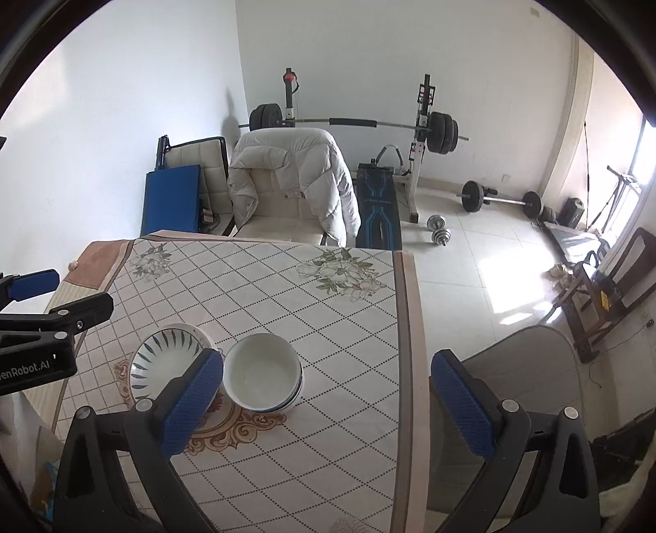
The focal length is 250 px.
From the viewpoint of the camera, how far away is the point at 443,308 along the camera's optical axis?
133.1 centimetres

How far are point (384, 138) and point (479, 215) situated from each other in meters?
1.076

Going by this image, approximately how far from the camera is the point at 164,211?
1.035 m

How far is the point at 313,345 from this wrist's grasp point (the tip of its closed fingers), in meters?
0.335

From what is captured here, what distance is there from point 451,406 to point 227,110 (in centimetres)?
218.6

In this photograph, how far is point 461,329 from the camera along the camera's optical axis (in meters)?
1.235

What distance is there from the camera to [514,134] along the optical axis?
5.048 feet

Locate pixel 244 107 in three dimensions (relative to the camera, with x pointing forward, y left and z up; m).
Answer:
(1.805, 0.728, 1.533)

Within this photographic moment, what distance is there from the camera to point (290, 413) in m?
0.371

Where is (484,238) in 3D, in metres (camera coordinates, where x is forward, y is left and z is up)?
(1.722, -1.264, 0.319)

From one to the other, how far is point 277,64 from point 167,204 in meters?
1.517

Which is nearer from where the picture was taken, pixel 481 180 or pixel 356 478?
pixel 356 478

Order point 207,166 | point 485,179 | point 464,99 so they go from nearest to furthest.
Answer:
point 207,166 → point 464,99 → point 485,179

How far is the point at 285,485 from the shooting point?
290 mm

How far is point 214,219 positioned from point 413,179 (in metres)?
1.549

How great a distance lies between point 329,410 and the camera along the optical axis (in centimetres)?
37.4

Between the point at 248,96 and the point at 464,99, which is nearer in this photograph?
the point at 464,99

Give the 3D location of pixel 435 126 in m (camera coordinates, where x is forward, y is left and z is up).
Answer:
(1.408, -0.760, 1.054)

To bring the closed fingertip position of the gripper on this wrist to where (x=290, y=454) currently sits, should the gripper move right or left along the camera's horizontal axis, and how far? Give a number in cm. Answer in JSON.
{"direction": "left", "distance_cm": 5.6}

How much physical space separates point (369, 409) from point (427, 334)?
3.208ft

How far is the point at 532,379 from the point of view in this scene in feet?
1.061

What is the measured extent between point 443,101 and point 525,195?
1332mm

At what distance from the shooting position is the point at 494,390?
41.5 cm

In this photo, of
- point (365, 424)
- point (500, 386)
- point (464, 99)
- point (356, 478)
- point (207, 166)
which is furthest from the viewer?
point (464, 99)

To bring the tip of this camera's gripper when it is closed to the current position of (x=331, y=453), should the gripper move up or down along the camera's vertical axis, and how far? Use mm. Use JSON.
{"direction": "down", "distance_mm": 236}

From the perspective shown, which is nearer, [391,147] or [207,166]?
[207,166]

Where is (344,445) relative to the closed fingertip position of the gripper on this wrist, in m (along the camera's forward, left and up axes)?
(0.204, -0.028, -0.225)
